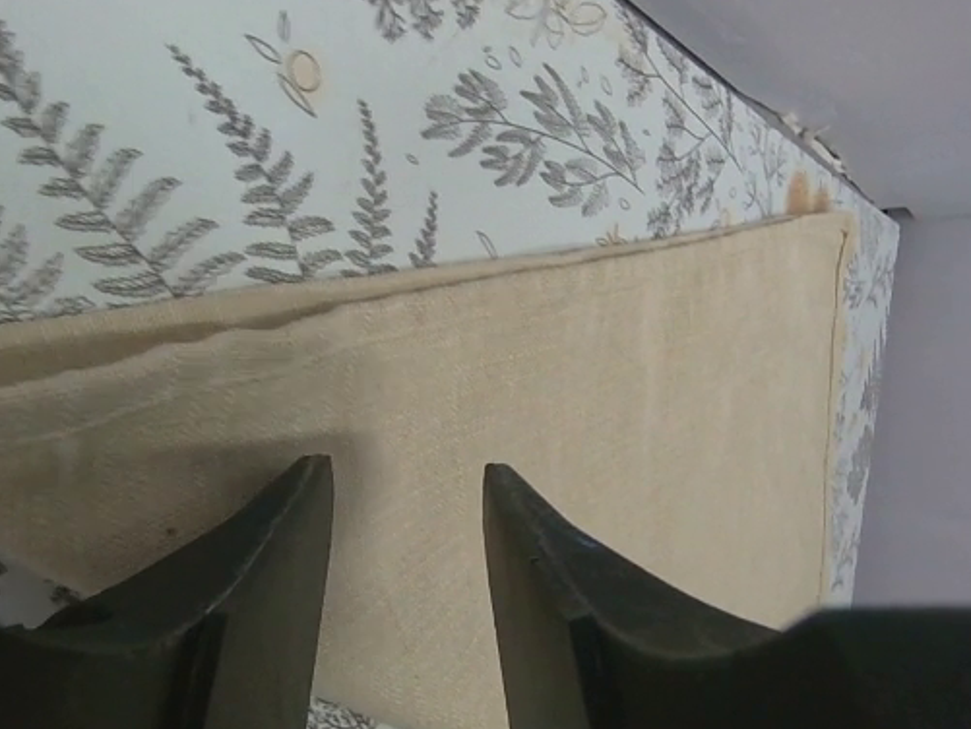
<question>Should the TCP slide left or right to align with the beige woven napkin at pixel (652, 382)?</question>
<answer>right</answer>
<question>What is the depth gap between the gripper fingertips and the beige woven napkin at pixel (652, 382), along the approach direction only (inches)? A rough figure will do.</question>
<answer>4 inches</answer>
